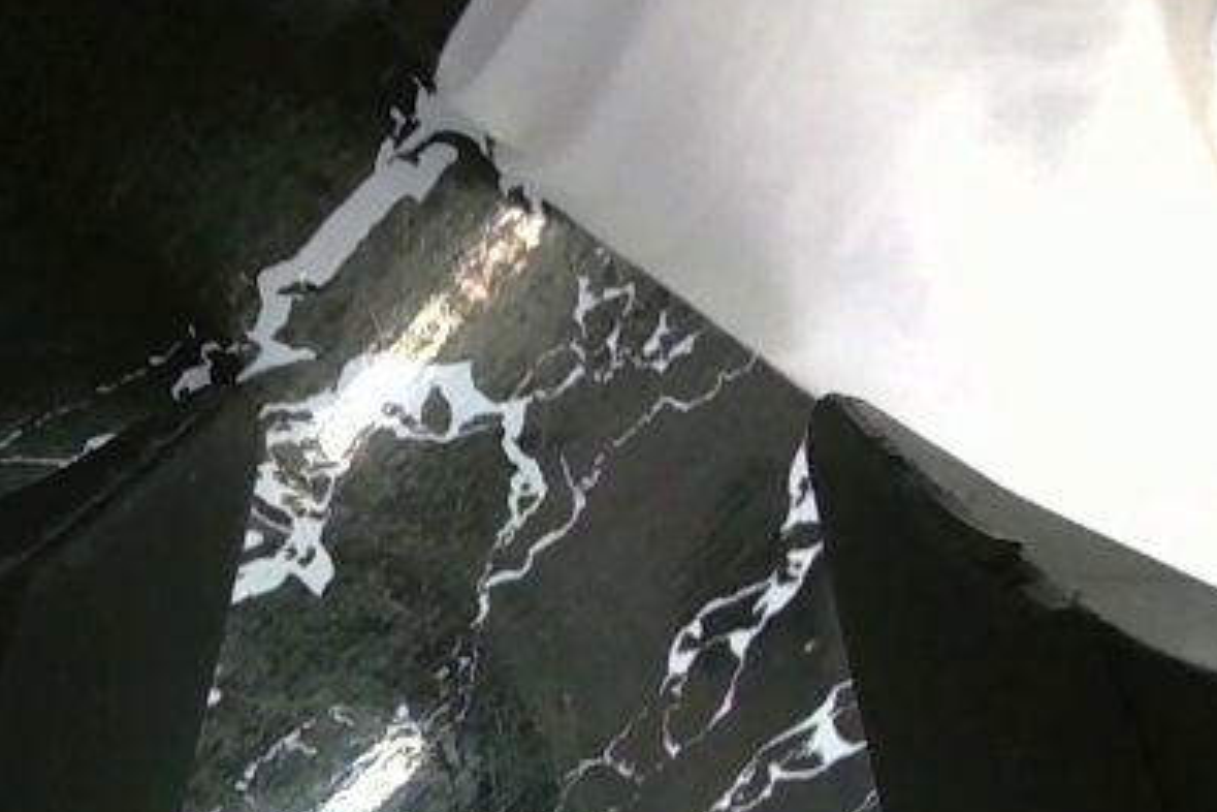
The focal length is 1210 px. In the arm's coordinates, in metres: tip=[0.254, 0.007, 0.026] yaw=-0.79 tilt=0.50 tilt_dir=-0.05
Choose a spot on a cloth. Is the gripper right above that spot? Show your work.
Cloth: at (930, 29)
Spot straight below the gripper: (481, 351)
Gap right in the picture ≈ 0.061 m
Gap up in the picture ≈ 0.039 m
Picture right, in the arm's axes = (cos(yaw), sin(yaw)) = (cos(-0.79), sin(-0.79)) = (0.704, -0.710)
Picture up, in the arm's axes = (-sin(yaw), cos(yaw)) = (0.710, 0.704)
Move = gap right × picture right + gap up × picture up = 0.061 × (0.704, -0.710) + 0.039 × (0.710, 0.704) = (0.071, -0.016) m
Target = tip + move = (0.254, 0.007) + (0.071, -0.016) = (0.325, -0.009) m
Length of the move = √(0.071² + (-0.016)²) = 0.073 m
Lined up (within 0.02 m)? 0.073 ≥ 0.02, so no
